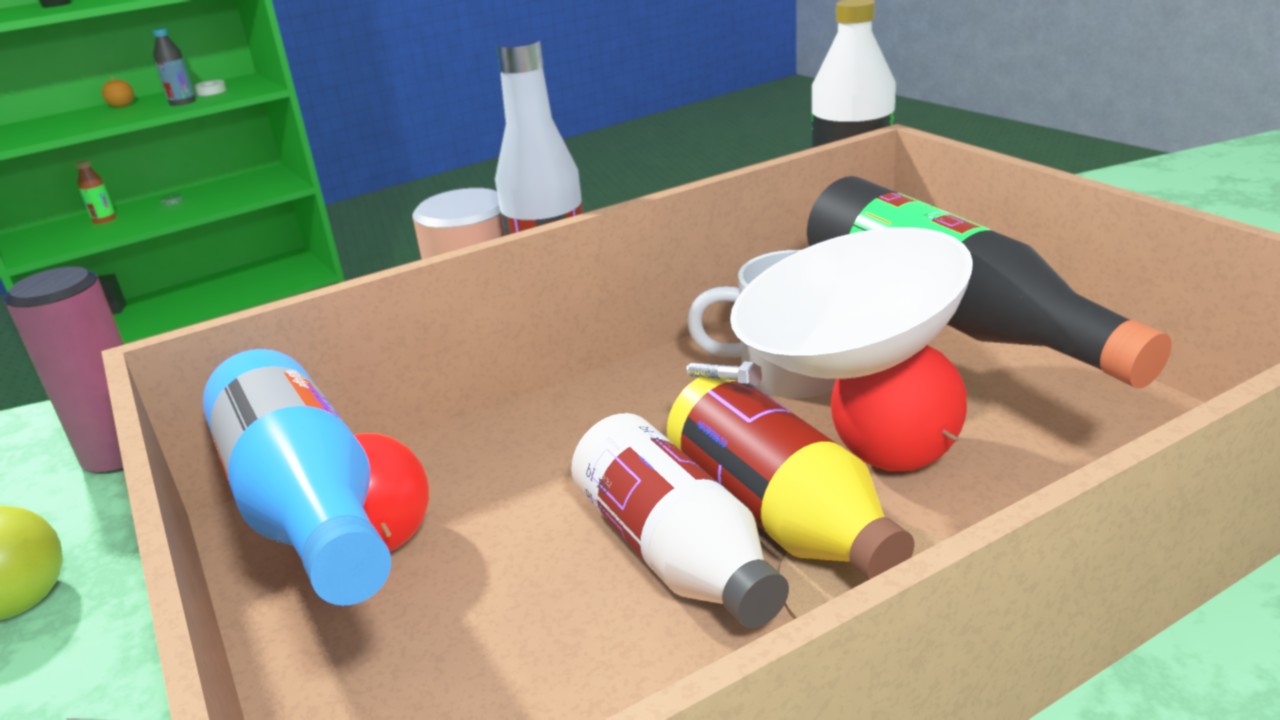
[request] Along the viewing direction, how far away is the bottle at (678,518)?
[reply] 0.48 metres
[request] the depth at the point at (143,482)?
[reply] 0.43 metres
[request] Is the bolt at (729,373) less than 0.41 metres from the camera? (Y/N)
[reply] N
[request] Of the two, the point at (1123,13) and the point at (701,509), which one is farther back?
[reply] The point at (1123,13)
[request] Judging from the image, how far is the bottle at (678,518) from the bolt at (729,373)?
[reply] 0.10 metres
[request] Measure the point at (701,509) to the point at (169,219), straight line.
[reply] 2.19 metres
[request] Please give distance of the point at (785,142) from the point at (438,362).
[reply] 3.57 metres
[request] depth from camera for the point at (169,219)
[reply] 2.30 metres
